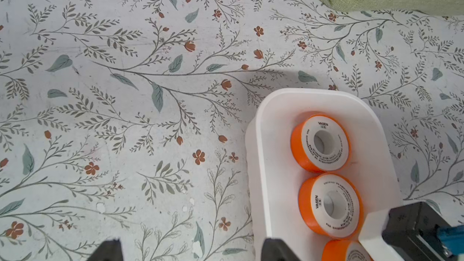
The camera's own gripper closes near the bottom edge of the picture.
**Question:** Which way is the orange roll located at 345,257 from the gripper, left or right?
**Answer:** Right.

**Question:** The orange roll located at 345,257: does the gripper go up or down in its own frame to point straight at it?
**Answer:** Down.

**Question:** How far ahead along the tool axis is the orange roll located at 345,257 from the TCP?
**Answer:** About 106 mm.

